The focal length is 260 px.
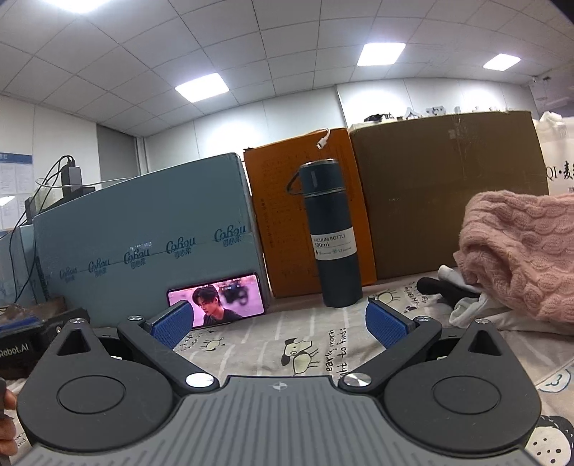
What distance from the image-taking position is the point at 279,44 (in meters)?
2.350

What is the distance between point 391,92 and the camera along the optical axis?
3503 millimetres

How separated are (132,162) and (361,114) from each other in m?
3.641

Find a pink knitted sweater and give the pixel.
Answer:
(520, 251)

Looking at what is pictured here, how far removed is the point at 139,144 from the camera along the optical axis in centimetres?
388.8

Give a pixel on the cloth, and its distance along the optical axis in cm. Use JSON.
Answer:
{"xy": [287, 344], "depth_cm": 27.4}

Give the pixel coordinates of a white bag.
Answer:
[556,158]

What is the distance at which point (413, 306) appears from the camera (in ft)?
1.009

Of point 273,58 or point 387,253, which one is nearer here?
point 387,253

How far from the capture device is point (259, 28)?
1995 mm

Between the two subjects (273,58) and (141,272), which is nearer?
(141,272)

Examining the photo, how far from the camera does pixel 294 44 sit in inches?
93.81

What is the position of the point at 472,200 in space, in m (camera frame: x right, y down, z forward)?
(0.227, -0.045, 0.251)

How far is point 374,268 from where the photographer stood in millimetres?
450

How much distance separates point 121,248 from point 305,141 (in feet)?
1.208

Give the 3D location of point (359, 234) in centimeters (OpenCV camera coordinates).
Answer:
(14.1, -0.7, 44.8)

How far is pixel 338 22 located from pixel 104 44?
224.3 centimetres

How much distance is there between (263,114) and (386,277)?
3917 mm

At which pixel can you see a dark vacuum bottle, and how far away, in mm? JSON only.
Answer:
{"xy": [332, 237], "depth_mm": 382}

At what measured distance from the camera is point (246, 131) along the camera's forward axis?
12.659 feet

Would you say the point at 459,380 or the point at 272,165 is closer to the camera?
the point at 459,380
